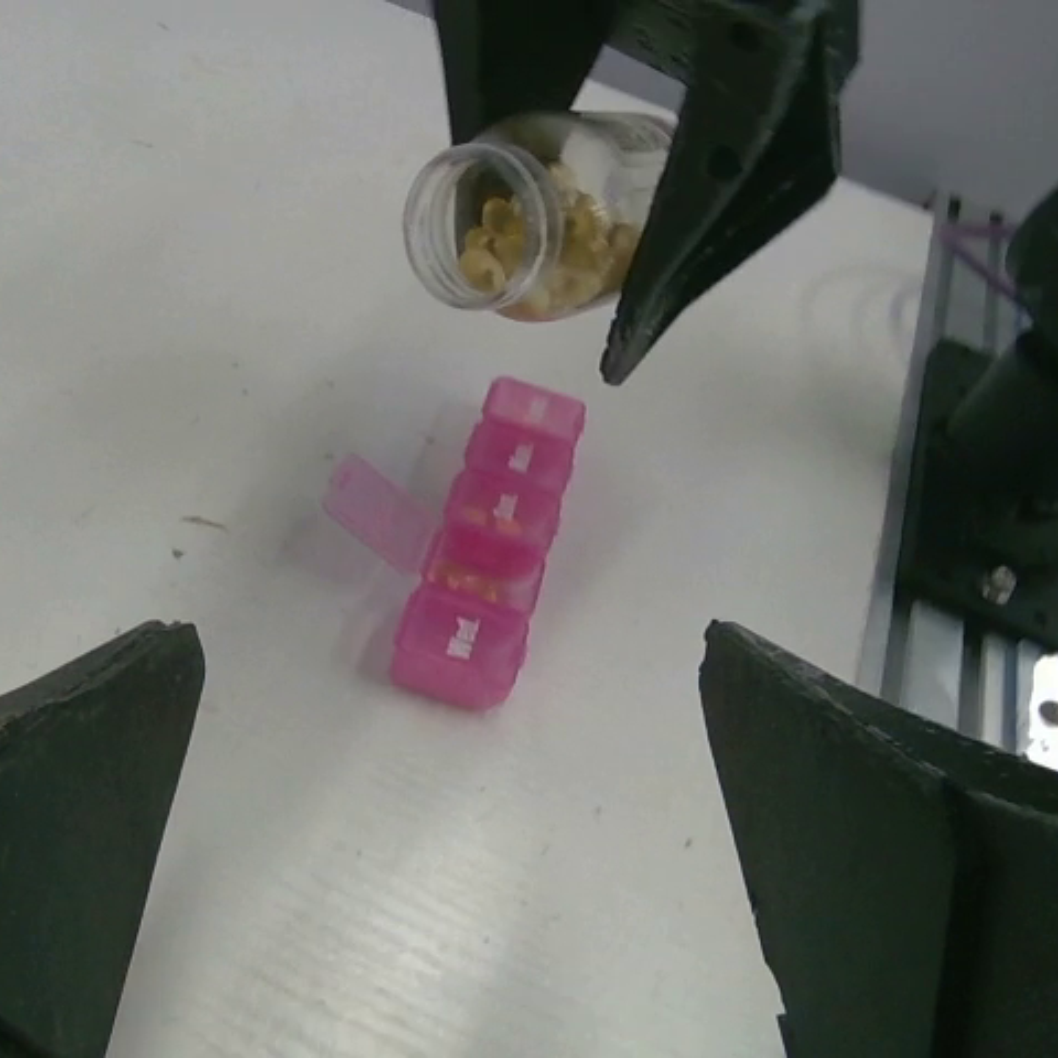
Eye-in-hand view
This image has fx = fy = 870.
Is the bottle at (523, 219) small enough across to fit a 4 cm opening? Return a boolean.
false
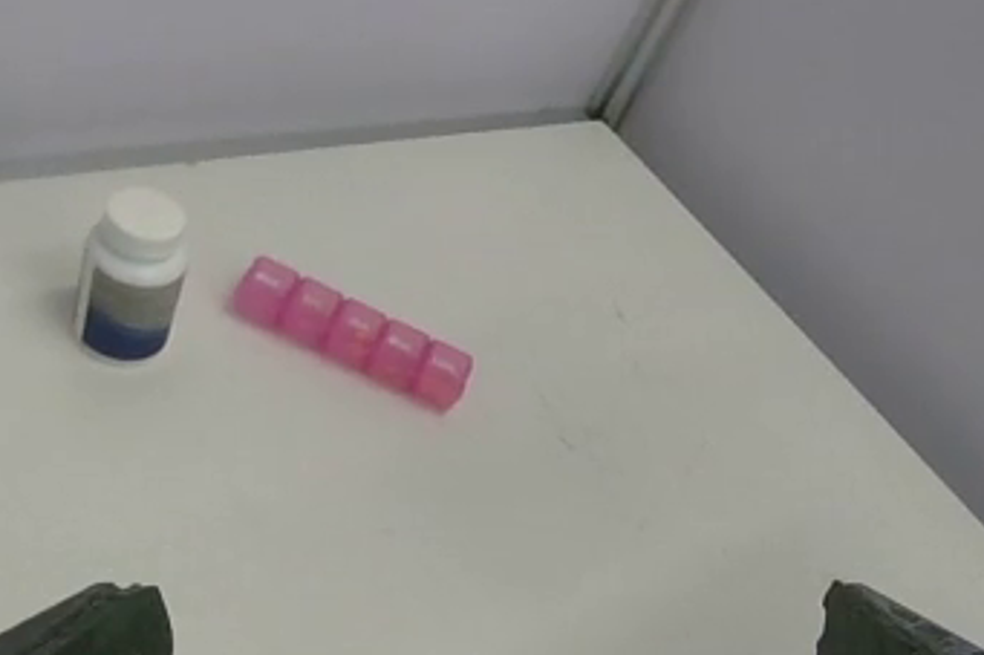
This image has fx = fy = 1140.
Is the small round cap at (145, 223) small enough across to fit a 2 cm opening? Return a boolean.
false
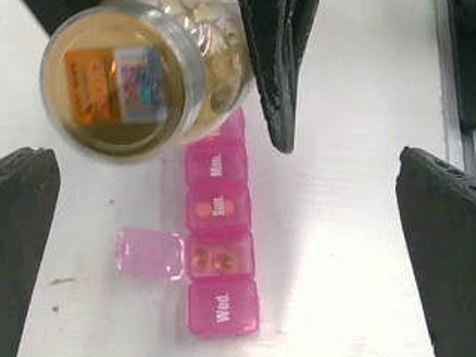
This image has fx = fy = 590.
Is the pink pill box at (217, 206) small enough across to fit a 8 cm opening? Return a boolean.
true
